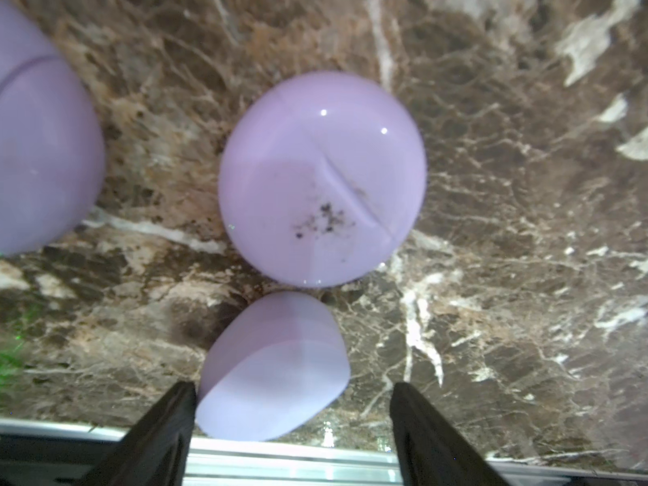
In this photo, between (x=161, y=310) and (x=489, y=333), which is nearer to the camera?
(x=161, y=310)

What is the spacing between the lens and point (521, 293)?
0.414 ft

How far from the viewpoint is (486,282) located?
117mm

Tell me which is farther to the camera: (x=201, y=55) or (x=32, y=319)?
(x=32, y=319)

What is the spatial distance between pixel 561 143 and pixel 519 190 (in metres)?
0.015

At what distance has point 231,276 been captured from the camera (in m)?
0.088

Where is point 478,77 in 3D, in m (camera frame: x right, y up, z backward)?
(0.038, 0.039, -0.074)

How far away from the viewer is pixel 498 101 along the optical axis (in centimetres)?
7.8

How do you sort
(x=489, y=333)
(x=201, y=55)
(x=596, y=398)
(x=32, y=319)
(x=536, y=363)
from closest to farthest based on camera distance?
(x=201, y=55) < (x=32, y=319) < (x=489, y=333) < (x=536, y=363) < (x=596, y=398)

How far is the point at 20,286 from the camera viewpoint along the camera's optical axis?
7.3 centimetres

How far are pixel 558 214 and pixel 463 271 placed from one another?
3.5 cm

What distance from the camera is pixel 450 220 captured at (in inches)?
3.80

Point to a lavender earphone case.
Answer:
(275, 371)

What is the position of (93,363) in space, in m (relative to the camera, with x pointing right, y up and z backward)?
(-0.089, -0.044, -0.095)

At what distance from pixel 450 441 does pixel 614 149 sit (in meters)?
0.097

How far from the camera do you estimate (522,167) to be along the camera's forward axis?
0.300 ft

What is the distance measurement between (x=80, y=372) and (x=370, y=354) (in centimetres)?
12.1

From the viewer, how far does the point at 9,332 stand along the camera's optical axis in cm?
8.0
